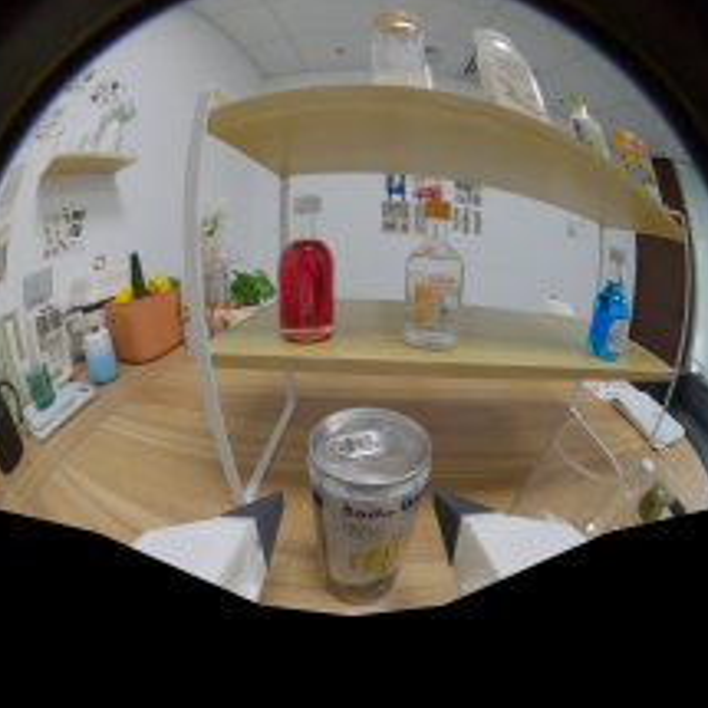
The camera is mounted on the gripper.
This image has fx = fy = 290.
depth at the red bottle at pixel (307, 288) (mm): 178
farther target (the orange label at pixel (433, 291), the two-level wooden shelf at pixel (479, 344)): two-level wooden shelf
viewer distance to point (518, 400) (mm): 432
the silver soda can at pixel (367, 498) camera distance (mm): 99
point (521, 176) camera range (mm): 207
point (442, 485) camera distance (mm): 267
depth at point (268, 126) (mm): 147
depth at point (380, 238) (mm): 1821
